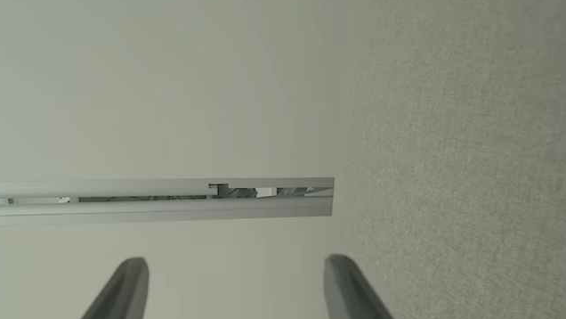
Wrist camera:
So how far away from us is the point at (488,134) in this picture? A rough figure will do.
roughly 22 centimeters
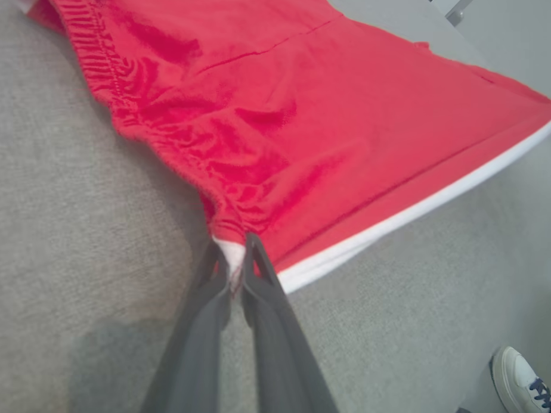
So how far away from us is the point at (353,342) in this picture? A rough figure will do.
roughly 16 centimeters
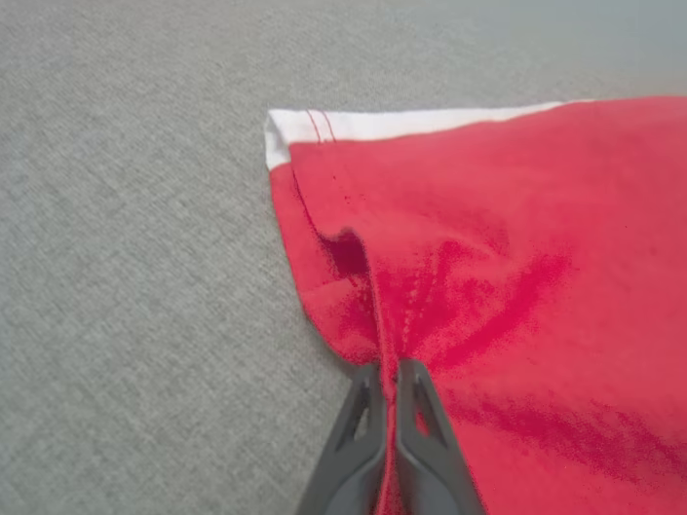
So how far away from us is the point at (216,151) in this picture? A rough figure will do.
roughly 16 centimeters
